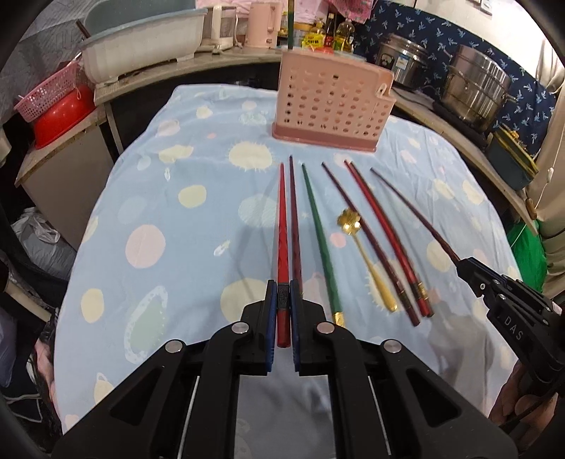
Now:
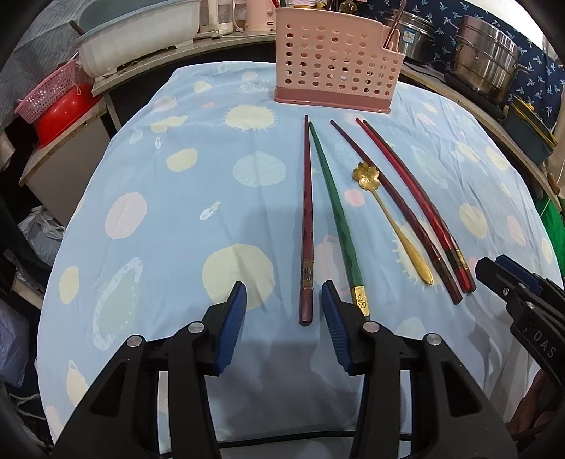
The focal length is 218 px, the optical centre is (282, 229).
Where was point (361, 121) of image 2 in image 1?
[348, 163]
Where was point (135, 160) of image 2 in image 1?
[147, 190]
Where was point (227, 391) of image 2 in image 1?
[243, 389]
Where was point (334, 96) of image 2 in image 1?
[327, 137]
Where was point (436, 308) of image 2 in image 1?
[397, 329]
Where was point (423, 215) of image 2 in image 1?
[393, 253]
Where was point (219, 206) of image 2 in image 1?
[229, 244]
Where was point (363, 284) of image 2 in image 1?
[342, 310]
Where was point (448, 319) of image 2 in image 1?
[407, 338]
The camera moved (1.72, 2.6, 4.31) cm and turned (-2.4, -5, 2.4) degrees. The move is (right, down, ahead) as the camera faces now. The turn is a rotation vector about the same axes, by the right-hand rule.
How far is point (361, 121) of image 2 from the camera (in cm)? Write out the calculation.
Same point in image 1: (348, 163)
Lens distortion: too large to triangulate
Depth ≈ 24.7 cm
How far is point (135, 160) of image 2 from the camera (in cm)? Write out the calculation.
Same point in image 1: (147, 190)
Lens distortion: too large to triangulate
Depth ≈ 19.4 cm
